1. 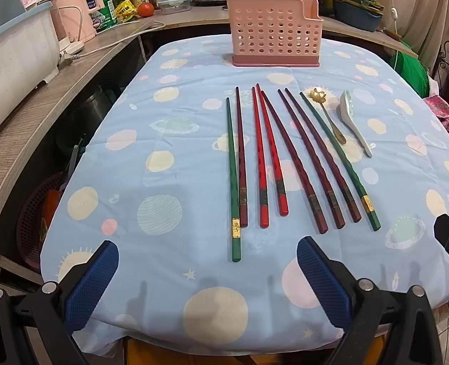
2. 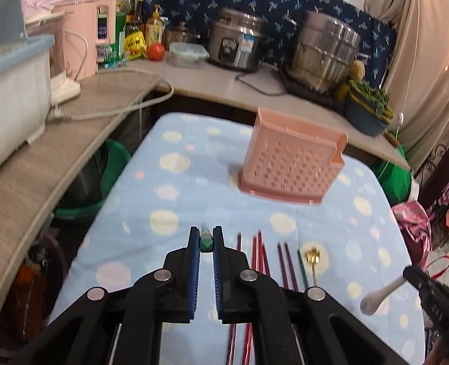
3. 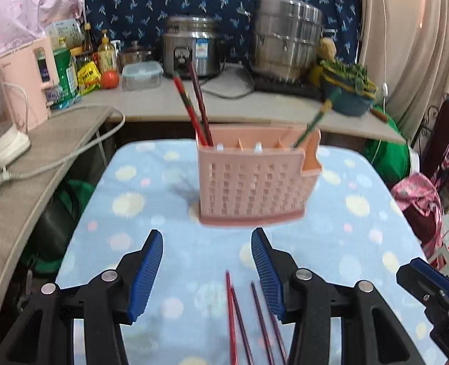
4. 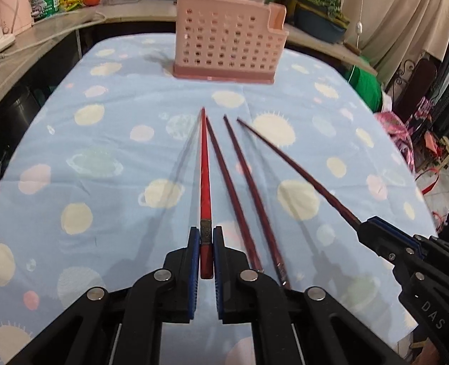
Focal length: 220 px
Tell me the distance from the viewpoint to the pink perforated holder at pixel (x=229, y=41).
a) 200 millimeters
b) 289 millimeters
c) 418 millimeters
b
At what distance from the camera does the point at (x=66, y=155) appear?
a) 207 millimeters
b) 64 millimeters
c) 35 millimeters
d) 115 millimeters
a
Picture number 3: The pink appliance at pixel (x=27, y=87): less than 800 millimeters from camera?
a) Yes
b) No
a
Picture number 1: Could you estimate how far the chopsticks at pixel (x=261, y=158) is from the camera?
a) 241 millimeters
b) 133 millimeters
a
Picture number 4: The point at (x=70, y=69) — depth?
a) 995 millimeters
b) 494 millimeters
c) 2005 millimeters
b
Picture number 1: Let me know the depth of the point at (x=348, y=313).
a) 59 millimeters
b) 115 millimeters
a
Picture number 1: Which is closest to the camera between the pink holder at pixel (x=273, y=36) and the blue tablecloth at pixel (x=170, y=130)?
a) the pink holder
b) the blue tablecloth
b
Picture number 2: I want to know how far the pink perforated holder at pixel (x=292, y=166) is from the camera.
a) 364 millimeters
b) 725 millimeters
a
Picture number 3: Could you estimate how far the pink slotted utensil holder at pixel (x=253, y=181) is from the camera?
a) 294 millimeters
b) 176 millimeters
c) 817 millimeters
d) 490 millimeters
a
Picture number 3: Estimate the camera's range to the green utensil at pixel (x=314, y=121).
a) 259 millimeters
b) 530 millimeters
a
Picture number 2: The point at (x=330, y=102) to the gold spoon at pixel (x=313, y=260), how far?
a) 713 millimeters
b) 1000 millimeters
a
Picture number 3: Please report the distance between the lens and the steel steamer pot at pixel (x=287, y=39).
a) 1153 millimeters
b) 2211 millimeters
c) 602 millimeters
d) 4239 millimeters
c
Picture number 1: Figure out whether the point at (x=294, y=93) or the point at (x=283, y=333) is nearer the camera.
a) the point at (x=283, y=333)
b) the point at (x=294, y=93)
a
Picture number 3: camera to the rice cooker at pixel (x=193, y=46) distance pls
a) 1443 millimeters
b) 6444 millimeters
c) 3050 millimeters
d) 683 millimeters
d
